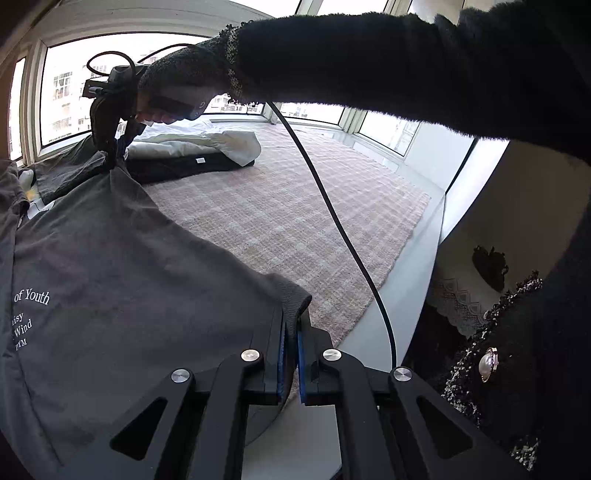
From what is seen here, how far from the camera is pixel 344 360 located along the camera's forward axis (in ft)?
0.250

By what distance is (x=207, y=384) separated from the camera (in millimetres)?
65

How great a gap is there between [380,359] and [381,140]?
4.766 feet

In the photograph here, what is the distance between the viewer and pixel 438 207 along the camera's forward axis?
0.732m

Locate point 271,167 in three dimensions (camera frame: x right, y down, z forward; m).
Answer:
(-0.047, -0.185, 0.486)

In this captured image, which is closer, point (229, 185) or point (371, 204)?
point (229, 185)

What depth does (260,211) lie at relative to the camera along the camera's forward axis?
0.350 meters

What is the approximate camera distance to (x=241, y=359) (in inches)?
2.95

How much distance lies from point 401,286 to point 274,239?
0.654ft

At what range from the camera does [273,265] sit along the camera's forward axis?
27.0 cm

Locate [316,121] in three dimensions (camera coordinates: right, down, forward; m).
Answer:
(0.126, -0.696, 1.090)

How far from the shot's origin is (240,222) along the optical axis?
31.3cm

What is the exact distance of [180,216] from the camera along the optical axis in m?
0.278

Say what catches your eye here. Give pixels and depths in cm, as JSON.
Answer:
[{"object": "rug", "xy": [295, 221], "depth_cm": 35.9}]

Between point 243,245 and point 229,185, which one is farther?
point 229,185

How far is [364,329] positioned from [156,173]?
376 mm

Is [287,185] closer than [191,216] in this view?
No

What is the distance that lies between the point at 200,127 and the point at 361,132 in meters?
1.244
